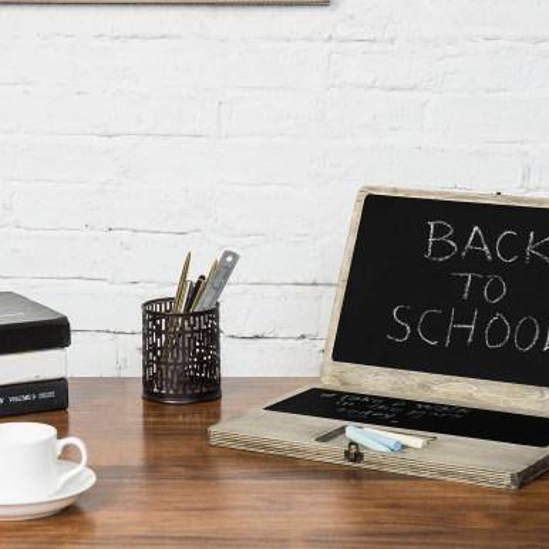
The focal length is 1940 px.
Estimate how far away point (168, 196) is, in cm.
220.3
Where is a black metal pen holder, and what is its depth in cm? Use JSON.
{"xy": [181, 353], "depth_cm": 190.9}
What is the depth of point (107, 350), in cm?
222.8
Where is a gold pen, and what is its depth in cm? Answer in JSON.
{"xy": [182, 285], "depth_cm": 193.5}
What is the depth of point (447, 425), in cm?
176.8
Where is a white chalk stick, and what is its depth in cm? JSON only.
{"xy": [401, 438], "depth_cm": 171.2}
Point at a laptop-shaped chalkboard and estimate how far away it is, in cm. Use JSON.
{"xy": [465, 337], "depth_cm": 186.6}
